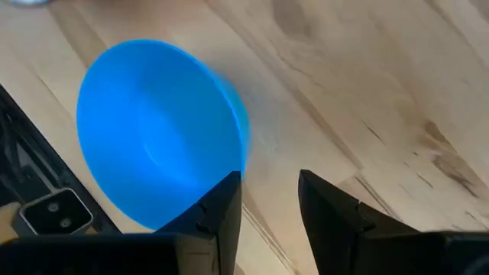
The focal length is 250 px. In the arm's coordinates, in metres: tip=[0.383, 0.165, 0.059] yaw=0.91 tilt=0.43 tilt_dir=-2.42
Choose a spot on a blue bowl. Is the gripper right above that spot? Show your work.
Blue bowl: pixel (163, 125)
Spot straight below the gripper: (305, 143)
Offset right in the picture ≈ -0.108 m
Offset up in the picture ≈ 0.005 m
Picture right, in the arm's axes = (cos(yaw), sin(yaw)) = (cos(0.91), sin(0.91)) = (0.614, 0.790)
Picture up, in the arm's axes = (-sin(yaw), cos(yaw)) = (-0.790, 0.614)
Move = offset right × picture right + offset up × picture up = -0.108 × (0.614, 0.790) + 0.005 × (-0.790, 0.614) = (-0.070, -0.082) m
Target = tip + move = (0.383, 0.165) + (-0.070, -0.082) = (0.313, 0.083) m
Distance to move = √((-0.070)² + (-0.082)²) = 0.108 m
Lined up (within 0.02 m)? 0.108 ≥ 0.02, so no
